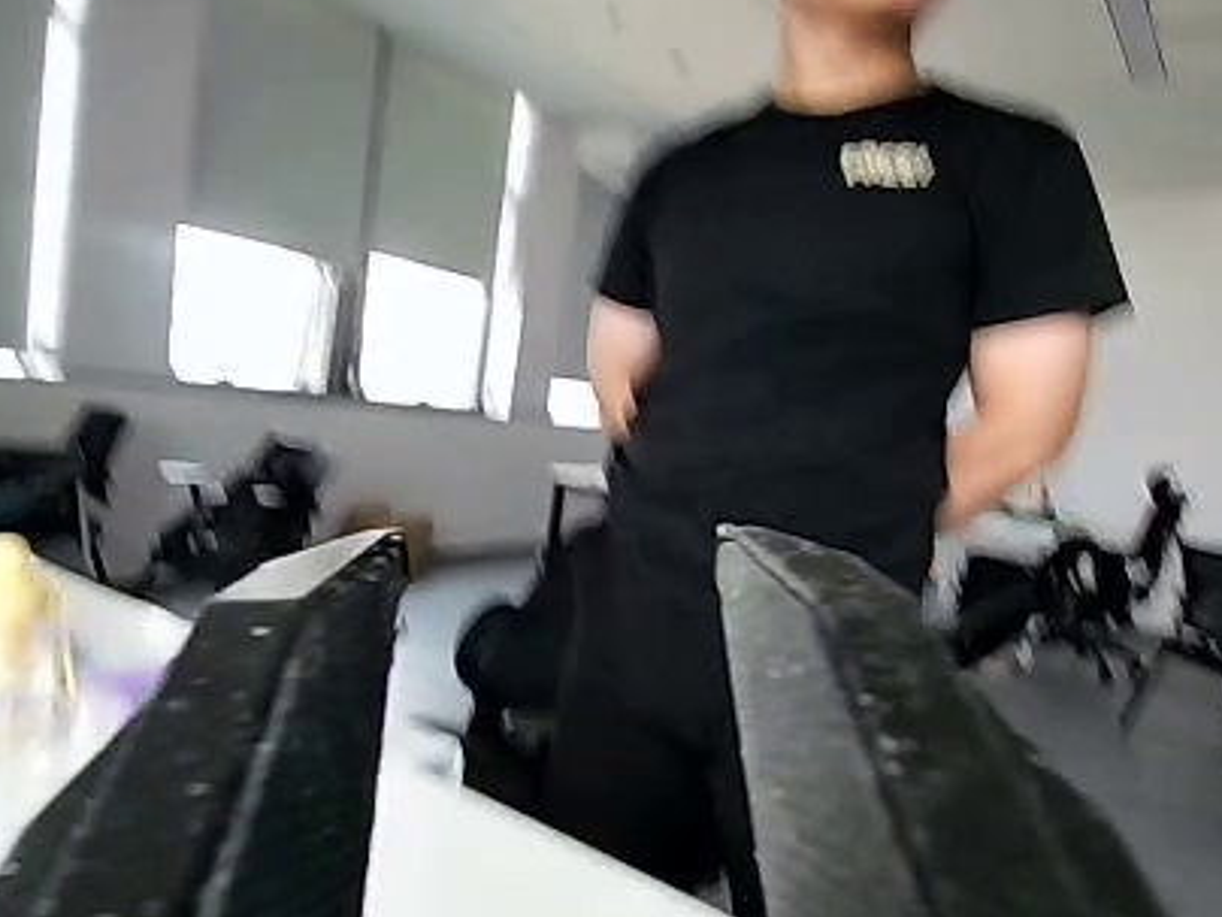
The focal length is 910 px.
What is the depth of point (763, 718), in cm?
8.0
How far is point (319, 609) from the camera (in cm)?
7.6
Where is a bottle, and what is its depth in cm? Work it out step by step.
Location: (10, 706)
Endpoints: (13, 537), (13, 749)
Span in pixels = 749 - 537 = 212 px
Actual span ≈ 18.2 cm
Depth = focal length * actual span / span in pixels = 910 * 18.2 / 212 = 78.1 cm
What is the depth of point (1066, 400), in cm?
84.7
